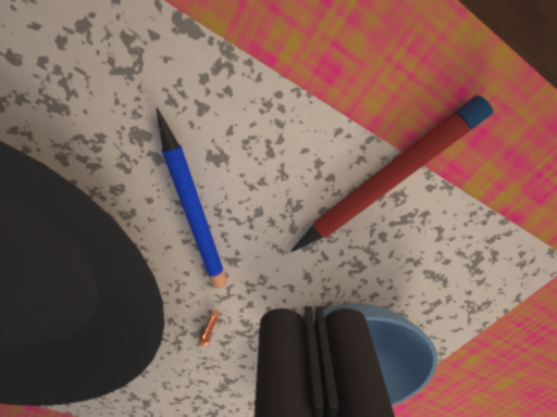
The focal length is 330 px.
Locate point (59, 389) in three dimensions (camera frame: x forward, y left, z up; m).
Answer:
(0.262, 0.173, -0.143)

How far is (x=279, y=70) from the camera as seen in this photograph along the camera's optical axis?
162 mm

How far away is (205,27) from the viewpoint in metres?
0.151

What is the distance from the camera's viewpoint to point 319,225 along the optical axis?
195 millimetres

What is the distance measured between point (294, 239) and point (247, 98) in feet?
0.301

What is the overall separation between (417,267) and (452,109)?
0.107m

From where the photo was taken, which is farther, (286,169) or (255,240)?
(255,240)

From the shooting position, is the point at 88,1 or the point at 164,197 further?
the point at 164,197

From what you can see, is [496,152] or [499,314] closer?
[496,152]

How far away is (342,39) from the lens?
6.11 inches

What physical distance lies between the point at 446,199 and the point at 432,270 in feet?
0.186

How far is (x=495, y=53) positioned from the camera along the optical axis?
15.9cm

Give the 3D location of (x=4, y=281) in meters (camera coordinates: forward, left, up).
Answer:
(0.223, 0.184, -0.049)

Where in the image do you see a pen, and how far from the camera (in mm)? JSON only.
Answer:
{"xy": [190, 203], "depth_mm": 187}

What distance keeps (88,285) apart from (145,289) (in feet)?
0.165

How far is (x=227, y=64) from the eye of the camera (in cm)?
15.9

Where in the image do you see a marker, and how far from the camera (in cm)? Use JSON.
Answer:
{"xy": [399, 168], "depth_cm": 17.6}

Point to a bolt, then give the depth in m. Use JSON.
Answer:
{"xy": [208, 328], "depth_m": 0.245}

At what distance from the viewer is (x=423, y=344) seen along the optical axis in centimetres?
22.6

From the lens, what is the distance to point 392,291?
23.8 cm
